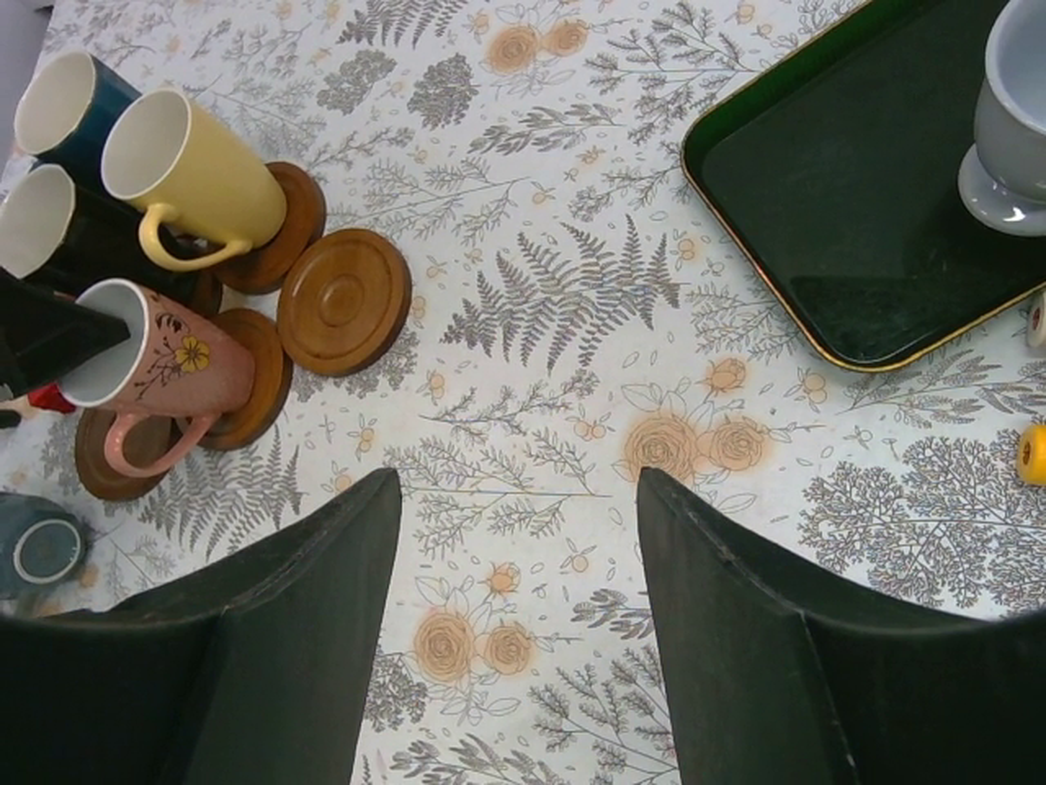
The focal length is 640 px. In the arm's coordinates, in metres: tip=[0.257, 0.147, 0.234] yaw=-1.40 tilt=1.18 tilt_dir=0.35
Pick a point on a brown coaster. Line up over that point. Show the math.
Brown coaster: at (347, 290)
Spot straight below the gripper: (677, 537)
Gap right in the picture ≈ -0.221 m
Gap up in the picture ≈ 0.177 m
Picture right, in the arm's axes = (cos(yaw), sin(yaw)) = (cos(-1.40), sin(-1.40)) = (0.170, -0.985)
Picture up, in the arm's axes = (-sin(yaw), cos(yaw)) = (0.985, 0.170)
Move = gap right × picture right + gap up × picture up = -0.221 × (0.170, -0.985) + 0.177 × (0.985, 0.170) = (0.137, 0.248) m
Goal = tip + move = (0.257, 0.147) + (0.137, 0.248) = (0.394, 0.395) m
Length of the move = √(0.137² + 0.248²) = 0.283 m
Lined up to begin with (within 0.02 m)? 0.283 ≥ 0.02, so no
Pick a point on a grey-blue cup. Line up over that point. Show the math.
Grey-blue cup: at (1004, 164)
Spot straight below the gripper: (677, 537)
Gap right in the picture ≈ 0.156 m
Gap up in the picture ≈ 0.146 m
Picture right, in the arm's axes = (cos(yaw), sin(yaw)) = (cos(-1.40), sin(-1.40)) = (0.170, -0.985)
Picture up, in the arm's axes = (-sin(yaw), cos(yaw)) = (0.985, 0.170)
Move = gap right × picture right + gap up × picture up = 0.156 × (0.170, -0.985) + 0.146 × (0.985, 0.170) = (0.170, -0.129) m
Goal = tip + move = (0.257, 0.147) + (0.170, -0.129) = (0.427, 0.018) m
Length of the move = √(0.170² + (-0.129)²) = 0.213 m
Lined up to begin with (within 0.02 m)? 0.213 ≥ 0.02, so no
